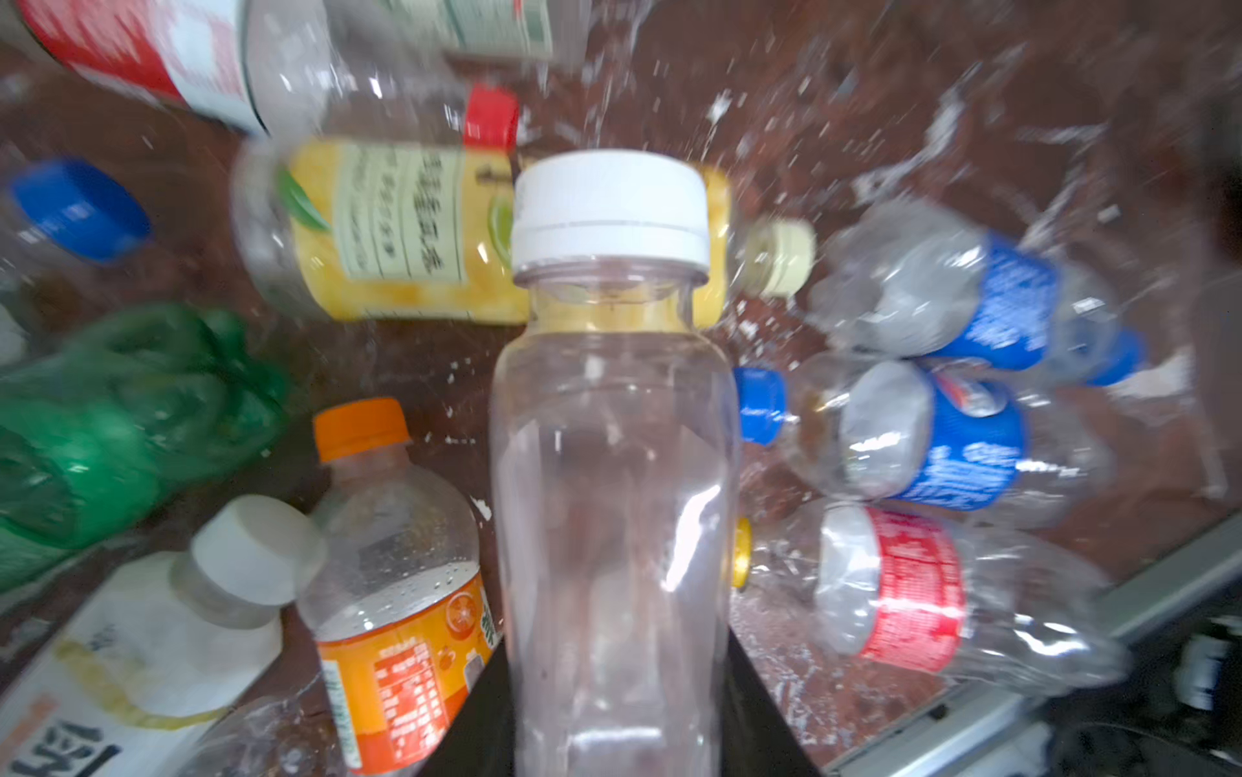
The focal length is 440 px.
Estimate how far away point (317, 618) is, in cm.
14.3
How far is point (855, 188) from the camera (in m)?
0.24
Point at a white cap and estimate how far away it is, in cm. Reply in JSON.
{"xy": [597, 203], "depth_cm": 6.8}
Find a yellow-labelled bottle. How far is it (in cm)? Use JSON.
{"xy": [372, 230], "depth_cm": 14.5}
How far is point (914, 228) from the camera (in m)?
0.17
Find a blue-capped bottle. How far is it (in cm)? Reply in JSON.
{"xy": [882, 430], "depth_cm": 17.2}
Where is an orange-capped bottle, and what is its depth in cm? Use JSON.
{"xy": [394, 610], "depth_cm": 14.4}
